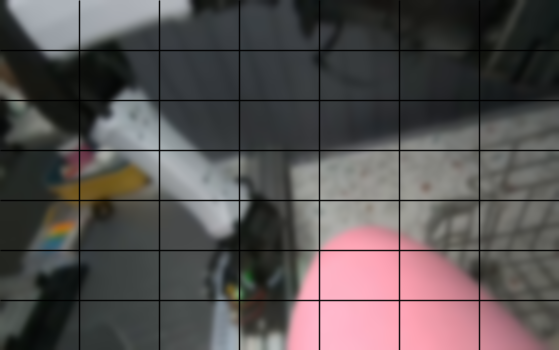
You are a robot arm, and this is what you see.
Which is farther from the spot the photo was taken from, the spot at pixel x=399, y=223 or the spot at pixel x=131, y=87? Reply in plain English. Probably the spot at pixel x=399, y=223.
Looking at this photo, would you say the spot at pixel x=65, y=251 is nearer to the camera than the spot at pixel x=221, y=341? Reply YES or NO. NO.
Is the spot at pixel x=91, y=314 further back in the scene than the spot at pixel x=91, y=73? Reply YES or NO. YES.
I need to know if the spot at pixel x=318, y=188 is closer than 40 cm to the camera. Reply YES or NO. NO.
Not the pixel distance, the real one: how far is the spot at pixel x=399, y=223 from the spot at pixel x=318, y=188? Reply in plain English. Estimated: 16.9 cm.
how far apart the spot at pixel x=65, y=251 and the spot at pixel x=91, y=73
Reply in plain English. My estimate is 48.5 cm.
